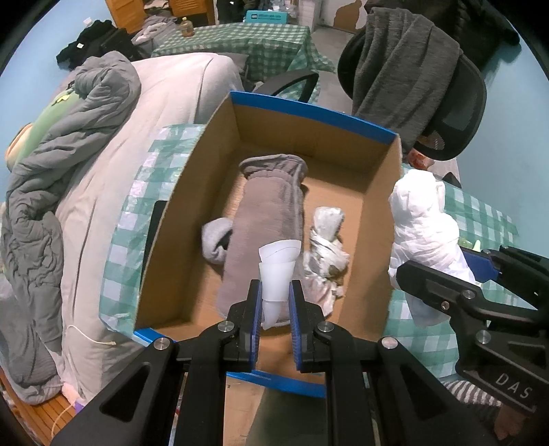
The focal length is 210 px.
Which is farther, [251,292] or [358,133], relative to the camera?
[358,133]

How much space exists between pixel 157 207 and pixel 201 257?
0.372 feet

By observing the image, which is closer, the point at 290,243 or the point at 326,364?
the point at 326,364

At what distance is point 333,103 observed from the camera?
48.52 inches

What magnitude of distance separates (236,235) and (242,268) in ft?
0.118

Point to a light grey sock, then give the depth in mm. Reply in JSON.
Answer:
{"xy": [217, 240], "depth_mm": 244}

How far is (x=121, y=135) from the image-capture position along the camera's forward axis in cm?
64.2

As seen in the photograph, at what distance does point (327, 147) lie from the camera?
0.933 ft

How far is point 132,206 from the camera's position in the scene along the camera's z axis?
0.300 meters

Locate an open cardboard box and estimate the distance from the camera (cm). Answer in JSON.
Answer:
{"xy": [308, 113], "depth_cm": 23.0}

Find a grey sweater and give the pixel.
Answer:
(405,69)

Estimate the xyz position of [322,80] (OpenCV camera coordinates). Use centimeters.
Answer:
(37.3, -116.3, 129.1)

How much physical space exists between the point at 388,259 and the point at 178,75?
3.596ft

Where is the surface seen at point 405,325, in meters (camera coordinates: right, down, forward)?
(0.208, 0.149, 0.261)

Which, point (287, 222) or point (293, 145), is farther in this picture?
point (293, 145)

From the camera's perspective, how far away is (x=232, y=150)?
30.2 cm

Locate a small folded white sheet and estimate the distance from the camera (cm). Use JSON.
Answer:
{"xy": [278, 271], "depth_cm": 11.8}

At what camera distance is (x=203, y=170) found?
236 millimetres

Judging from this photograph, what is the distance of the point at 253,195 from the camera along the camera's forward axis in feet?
0.767

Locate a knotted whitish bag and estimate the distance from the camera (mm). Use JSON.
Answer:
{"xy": [326, 246], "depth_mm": 250}

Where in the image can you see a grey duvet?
(68, 164)

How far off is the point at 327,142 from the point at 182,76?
2.924ft

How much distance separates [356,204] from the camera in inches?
11.98
